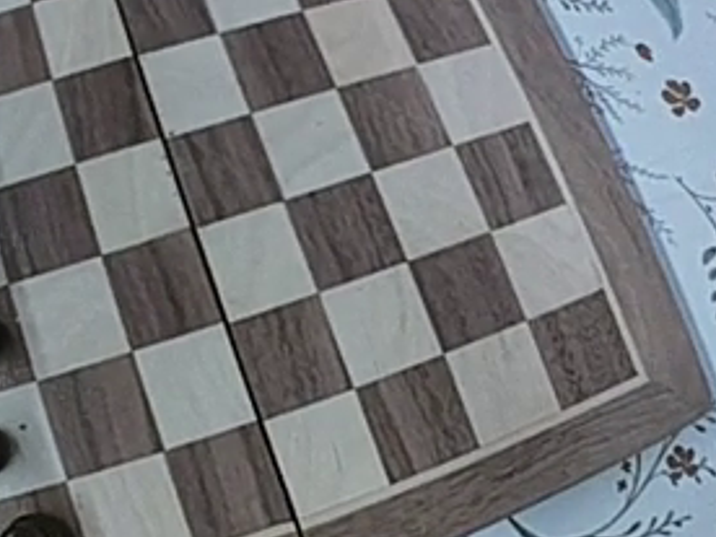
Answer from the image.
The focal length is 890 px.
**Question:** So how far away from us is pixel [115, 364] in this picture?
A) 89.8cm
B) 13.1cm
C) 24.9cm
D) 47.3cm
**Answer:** C) 24.9cm

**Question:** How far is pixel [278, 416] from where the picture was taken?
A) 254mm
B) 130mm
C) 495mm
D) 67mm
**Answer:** A) 254mm

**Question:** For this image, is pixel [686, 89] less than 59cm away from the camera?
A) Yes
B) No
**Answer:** A) Yes

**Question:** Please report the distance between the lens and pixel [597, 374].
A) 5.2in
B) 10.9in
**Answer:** B) 10.9in

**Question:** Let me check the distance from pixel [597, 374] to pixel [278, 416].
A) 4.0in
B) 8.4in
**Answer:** A) 4.0in

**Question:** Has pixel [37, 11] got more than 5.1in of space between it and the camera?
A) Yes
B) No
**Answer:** A) Yes

